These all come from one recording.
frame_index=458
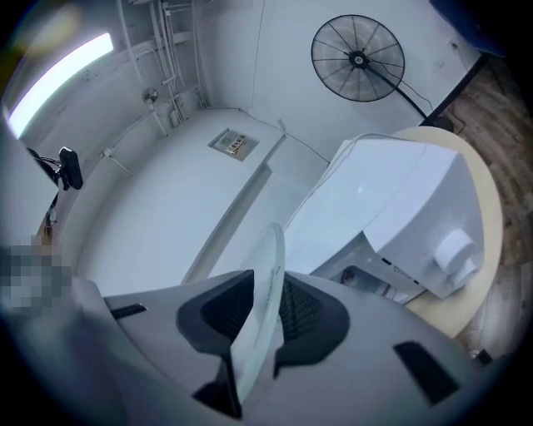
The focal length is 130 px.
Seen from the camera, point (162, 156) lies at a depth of 1.3 m.
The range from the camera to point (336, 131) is 1.3 m.
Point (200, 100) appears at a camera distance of 1.6 m.
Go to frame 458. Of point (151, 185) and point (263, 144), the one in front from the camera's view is point (151, 185).
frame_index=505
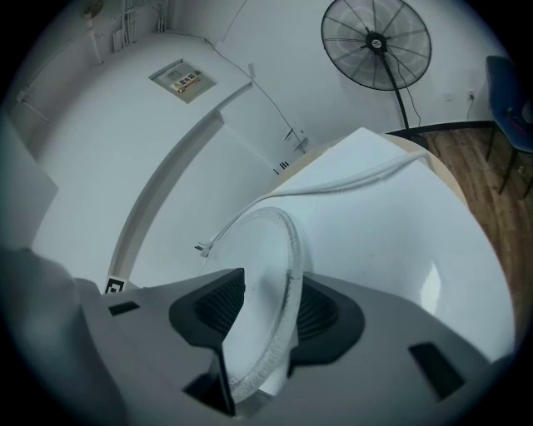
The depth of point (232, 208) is 1.2 m.
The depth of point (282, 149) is 1.4 m.
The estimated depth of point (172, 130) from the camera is 0.7 m.
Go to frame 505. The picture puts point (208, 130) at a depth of 1.0 m.
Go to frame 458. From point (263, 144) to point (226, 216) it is 1.1 m.
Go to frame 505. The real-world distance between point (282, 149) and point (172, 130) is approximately 1.2 m.
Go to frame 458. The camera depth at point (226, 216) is 1.2 m.
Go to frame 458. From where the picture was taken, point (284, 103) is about 1.3 m away.
